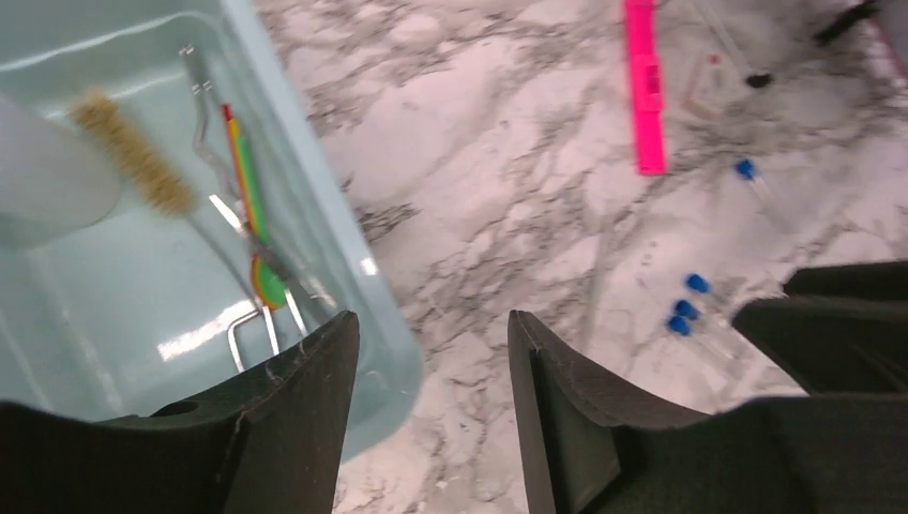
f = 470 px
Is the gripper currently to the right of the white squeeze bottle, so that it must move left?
yes
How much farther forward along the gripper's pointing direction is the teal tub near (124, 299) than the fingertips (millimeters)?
about 100 mm
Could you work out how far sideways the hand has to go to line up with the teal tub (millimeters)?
216 mm to the left
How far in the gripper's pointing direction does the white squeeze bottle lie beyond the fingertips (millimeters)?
about 129 mm
